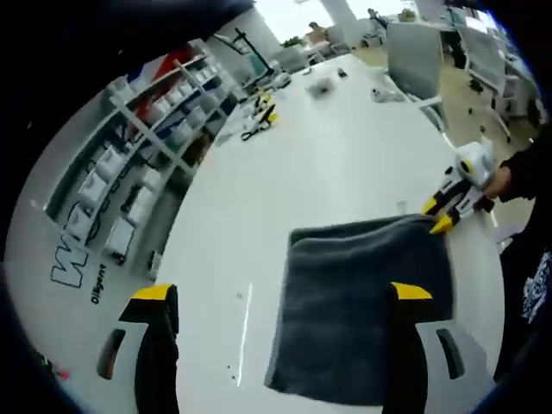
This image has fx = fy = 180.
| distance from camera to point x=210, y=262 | 21.2 inches |
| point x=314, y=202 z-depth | 17.7 inches |
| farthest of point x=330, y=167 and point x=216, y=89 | Point x=216, y=89 |
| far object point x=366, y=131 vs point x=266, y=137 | Point x=266, y=137 |
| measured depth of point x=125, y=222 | 60.0 inches |
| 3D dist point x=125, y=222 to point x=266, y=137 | 74.8 inches |
